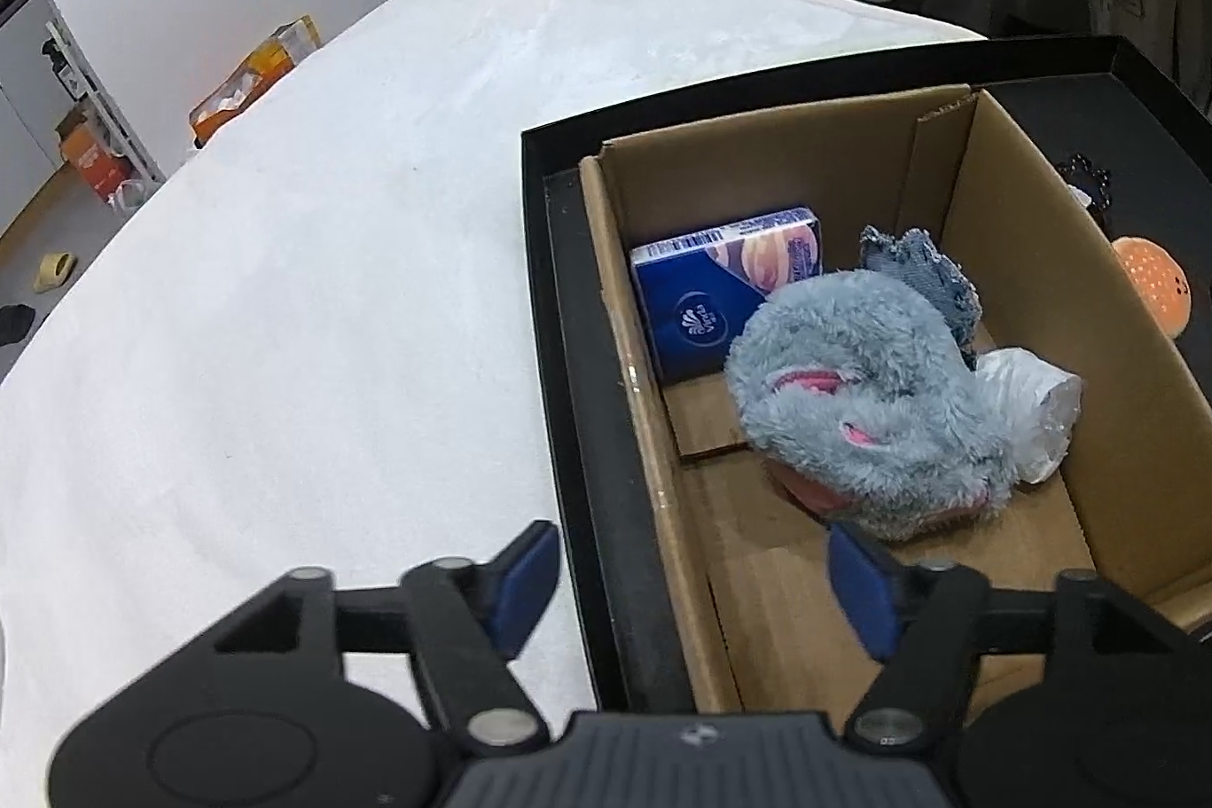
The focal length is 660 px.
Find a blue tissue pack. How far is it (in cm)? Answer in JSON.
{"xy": [702, 282], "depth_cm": 24.3}
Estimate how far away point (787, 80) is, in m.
0.349
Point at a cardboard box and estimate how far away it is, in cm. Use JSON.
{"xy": [1150, 503], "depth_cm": 17.4}
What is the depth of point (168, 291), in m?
0.380
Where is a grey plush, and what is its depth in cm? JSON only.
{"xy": [904, 387], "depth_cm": 19.7}
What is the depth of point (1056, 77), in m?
0.371
